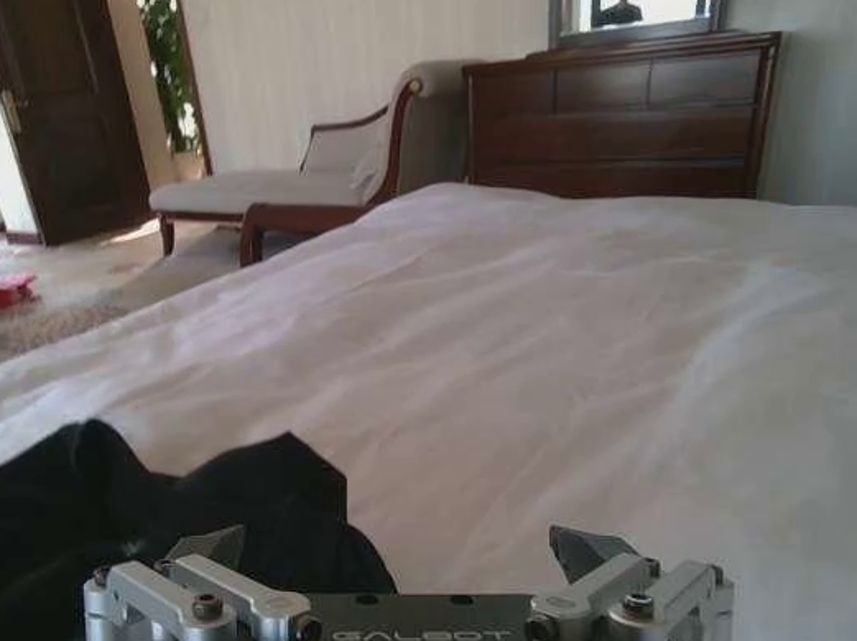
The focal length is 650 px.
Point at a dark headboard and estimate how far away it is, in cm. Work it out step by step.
Pixel: (665, 115)
Edge pixels: (469, 115), (767, 115)
Span in pixels = 767 − 469 = 298 px
Actual span ≈ 108.8 cm
Depth = focal length × actual span / span in pixels = 650 × 108.8 / 298 = 237.3 cm
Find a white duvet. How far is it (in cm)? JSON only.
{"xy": [665, 373], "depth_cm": 51.4}
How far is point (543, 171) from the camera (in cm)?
263.1
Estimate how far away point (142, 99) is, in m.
4.739
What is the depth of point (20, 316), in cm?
300.4
